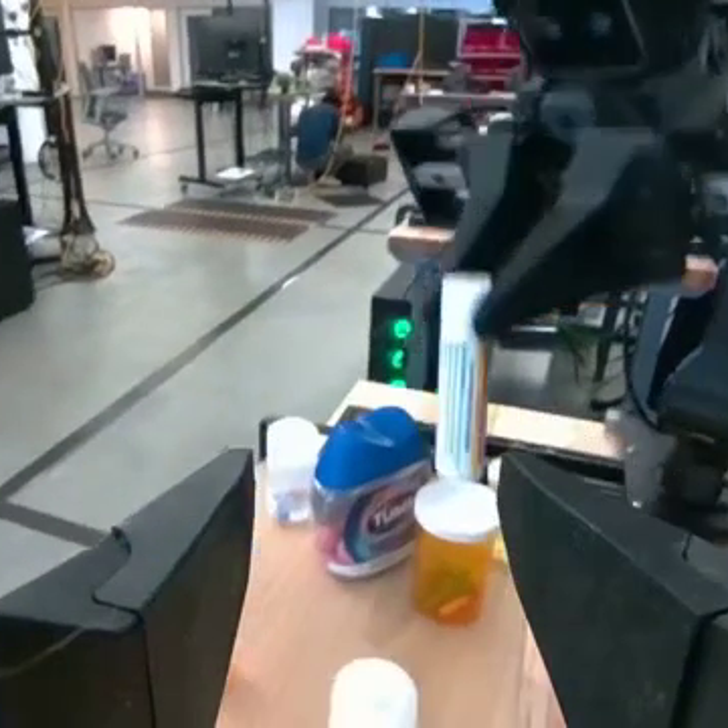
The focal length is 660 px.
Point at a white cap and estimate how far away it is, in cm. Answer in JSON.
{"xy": [373, 690], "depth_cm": 24.3}
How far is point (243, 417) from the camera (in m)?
2.466
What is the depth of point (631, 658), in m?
0.069
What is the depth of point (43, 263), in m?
3.815
